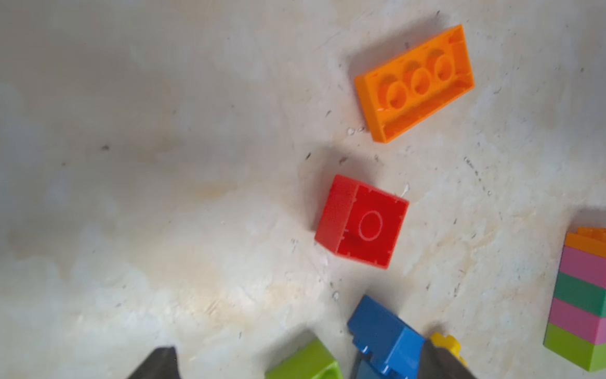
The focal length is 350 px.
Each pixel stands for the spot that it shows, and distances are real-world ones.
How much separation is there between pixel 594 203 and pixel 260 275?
274 mm

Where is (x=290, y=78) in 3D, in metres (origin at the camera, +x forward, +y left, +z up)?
(0.149, 0.006, 0.045)

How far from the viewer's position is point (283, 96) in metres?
0.149

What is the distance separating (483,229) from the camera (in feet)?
0.741

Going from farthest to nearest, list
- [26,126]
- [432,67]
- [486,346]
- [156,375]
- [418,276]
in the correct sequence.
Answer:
[486,346], [418,276], [432,67], [26,126], [156,375]

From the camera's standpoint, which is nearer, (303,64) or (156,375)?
(156,375)

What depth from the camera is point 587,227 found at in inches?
11.09

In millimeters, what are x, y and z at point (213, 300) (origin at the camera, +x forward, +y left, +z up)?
(154, 39, -44)

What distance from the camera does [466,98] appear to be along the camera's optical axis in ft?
0.651

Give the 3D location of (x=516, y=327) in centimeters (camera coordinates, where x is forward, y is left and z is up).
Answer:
(26.3, -15.1, -9.0)

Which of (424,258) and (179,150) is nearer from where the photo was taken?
(179,150)

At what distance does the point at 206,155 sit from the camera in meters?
0.140

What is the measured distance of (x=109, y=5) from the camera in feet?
0.374

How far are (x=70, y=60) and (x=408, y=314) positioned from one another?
0.200 m

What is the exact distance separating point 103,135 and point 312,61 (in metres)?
0.089

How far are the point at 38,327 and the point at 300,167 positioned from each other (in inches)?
4.50

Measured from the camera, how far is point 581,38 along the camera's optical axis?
235mm

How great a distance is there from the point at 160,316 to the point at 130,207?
45 mm

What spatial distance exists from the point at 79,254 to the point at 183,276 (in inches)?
1.54

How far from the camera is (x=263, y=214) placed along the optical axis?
15.6cm

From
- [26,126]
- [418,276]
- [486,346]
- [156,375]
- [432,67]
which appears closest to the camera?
[156,375]

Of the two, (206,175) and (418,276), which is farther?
(418,276)

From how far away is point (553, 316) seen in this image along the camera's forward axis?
0.908 ft
